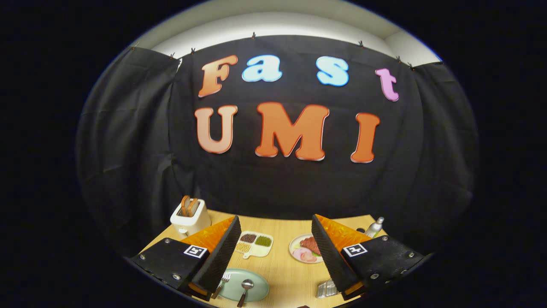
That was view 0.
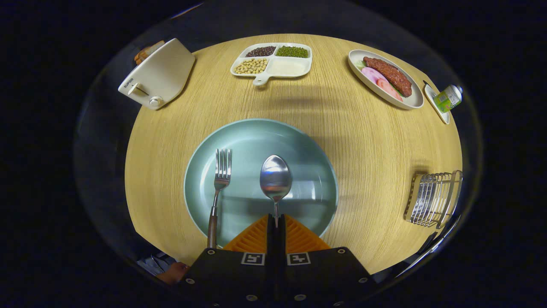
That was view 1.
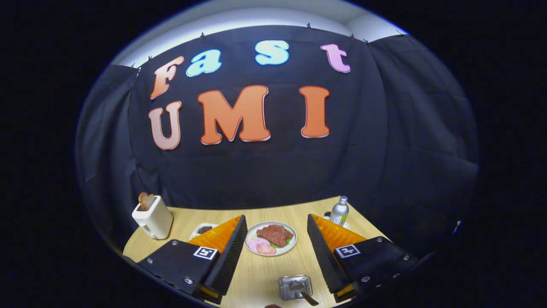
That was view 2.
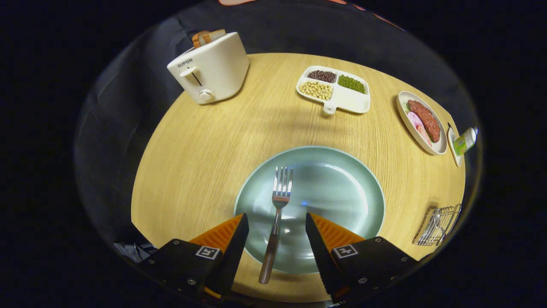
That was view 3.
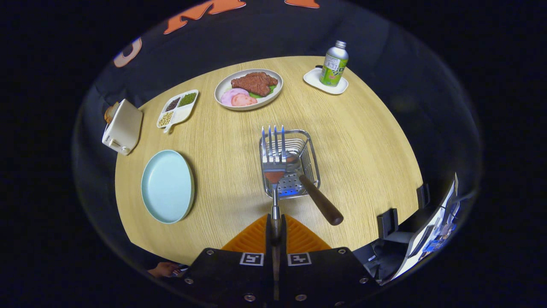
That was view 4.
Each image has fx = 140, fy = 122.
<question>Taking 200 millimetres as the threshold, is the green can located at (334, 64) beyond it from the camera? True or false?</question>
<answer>true</answer>
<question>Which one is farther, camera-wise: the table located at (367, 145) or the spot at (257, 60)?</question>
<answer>That would be the spot at (257, 60).</answer>
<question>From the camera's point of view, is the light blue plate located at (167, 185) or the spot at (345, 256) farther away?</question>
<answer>The farther one is the light blue plate located at (167, 185).</answer>
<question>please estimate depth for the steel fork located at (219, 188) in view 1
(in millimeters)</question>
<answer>Somewhere near 177 millimetres.</answer>
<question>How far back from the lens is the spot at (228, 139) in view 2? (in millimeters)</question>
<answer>Somewhere near 658 millimetres.</answer>
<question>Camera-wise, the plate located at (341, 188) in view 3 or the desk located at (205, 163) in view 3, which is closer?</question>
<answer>Pretty sure it's the plate.</answer>
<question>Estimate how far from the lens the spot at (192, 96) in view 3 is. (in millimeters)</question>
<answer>Maybe 235 millimetres.</answer>
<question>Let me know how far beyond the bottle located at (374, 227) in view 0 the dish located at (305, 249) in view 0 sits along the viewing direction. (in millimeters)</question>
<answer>62 millimetres farther.</answer>
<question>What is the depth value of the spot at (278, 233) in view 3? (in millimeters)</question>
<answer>The camera is 134 millimetres from the spot at (278, 233) in view 3.</answer>
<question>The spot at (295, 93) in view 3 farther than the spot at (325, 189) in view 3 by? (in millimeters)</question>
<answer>84 millimetres more distance.</answer>
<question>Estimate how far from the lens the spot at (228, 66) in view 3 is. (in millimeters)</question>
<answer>197 millimetres, roughly.</answer>
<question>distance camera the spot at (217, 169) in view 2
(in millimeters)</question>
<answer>Maybe 713 millimetres.</answer>
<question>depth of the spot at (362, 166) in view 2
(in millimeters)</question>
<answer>I'd say 744 millimetres.</answer>
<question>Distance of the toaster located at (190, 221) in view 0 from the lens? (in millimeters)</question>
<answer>Around 390 millimetres.</answer>
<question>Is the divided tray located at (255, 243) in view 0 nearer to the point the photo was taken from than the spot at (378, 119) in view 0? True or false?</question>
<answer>true</answer>
